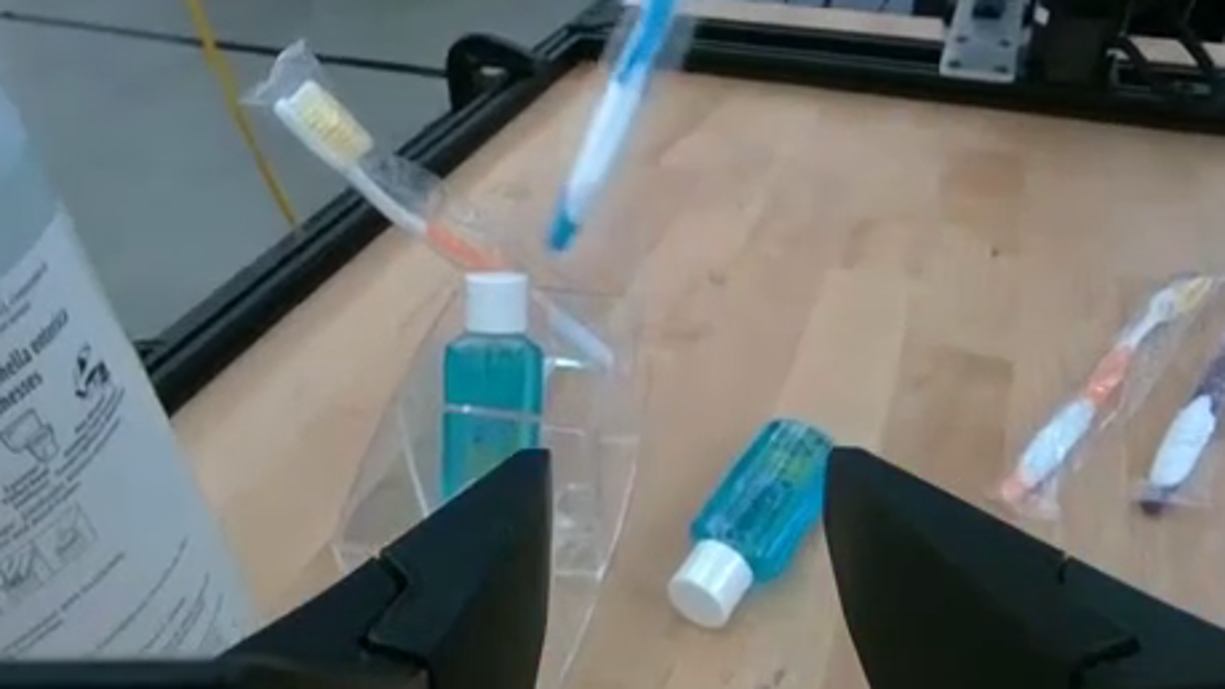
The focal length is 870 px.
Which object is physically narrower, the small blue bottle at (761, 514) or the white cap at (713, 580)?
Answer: white cap
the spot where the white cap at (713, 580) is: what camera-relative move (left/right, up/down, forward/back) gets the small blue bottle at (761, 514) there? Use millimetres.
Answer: left 20 / down 17 / back 22
